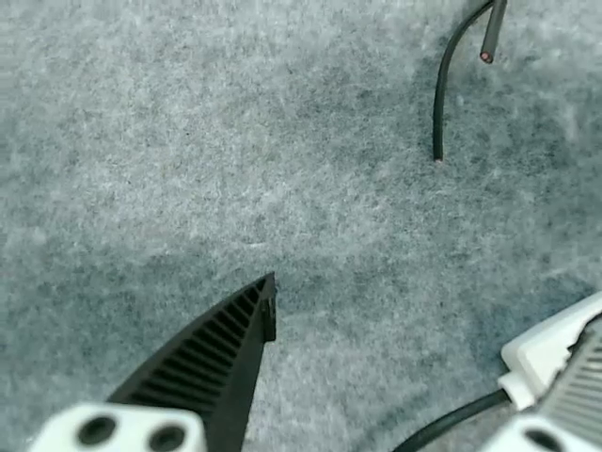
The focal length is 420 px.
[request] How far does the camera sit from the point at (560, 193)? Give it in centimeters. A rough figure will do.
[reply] 17 centimeters
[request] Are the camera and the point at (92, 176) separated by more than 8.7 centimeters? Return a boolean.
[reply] true
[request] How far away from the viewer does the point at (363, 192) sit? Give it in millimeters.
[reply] 171 millimeters
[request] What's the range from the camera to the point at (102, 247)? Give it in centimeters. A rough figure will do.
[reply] 17 centimeters
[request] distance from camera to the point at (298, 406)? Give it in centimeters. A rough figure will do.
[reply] 16 centimeters
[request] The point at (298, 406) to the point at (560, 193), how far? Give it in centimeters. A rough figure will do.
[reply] 13 centimeters
